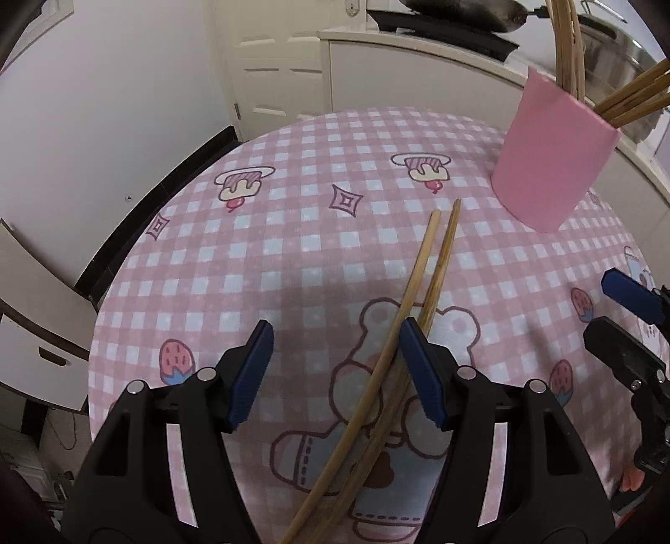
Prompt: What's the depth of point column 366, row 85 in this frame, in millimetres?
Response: About 404 mm.

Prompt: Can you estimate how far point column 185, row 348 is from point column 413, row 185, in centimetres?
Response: About 19.1 cm.

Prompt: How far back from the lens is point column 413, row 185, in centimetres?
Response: About 18.6 cm.

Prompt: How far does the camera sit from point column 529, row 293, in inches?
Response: About 5.3 in.

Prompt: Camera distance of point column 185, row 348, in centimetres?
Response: About 12.3 cm.

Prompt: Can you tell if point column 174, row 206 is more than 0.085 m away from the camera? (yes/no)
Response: Yes.

